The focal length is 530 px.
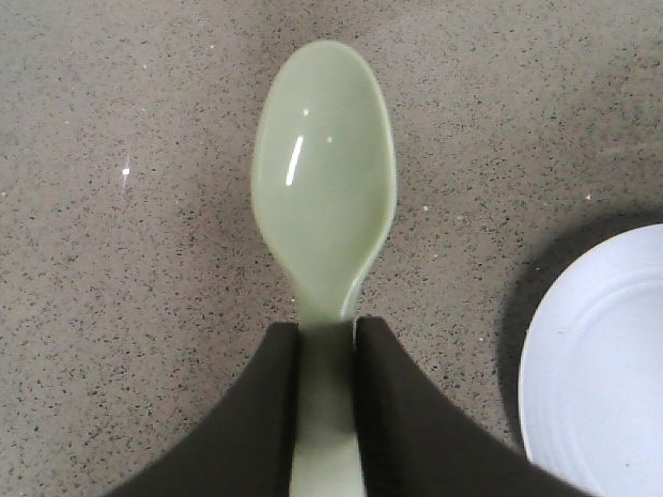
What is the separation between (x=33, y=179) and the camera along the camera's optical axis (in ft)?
1.206

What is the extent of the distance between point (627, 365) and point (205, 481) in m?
0.324

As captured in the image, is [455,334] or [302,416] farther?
[455,334]

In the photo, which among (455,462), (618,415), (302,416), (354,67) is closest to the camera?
(455,462)

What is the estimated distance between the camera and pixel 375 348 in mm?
101

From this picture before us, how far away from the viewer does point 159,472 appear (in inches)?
2.59

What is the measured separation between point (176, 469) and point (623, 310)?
32.8 cm

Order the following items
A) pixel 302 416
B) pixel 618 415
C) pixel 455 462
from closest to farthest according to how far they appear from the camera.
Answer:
pixel 455 462 → pixel 302 416 → pixel 618 415

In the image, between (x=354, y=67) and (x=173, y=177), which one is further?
(x=173, y=177)

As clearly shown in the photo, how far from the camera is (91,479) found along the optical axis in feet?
1.044

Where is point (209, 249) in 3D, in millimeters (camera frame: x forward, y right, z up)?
(354, -82, -1)

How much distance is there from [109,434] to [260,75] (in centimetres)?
26.2

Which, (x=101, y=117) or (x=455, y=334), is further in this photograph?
(x=101, y=117)

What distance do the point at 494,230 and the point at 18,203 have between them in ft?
1.068

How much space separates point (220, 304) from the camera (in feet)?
1.130

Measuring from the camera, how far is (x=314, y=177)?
131 millimetres

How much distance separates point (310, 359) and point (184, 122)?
30.4 centimetres

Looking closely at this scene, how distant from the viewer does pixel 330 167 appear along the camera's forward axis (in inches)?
5.16

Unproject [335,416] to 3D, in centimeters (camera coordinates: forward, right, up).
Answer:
(11.7, 0.1, -3.6)

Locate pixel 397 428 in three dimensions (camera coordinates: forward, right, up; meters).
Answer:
(0.078, 0.009, -0.026)

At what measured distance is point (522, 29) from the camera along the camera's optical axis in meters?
0.396

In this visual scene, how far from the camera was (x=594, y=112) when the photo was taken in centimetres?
37.8

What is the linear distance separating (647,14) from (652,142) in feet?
0.356
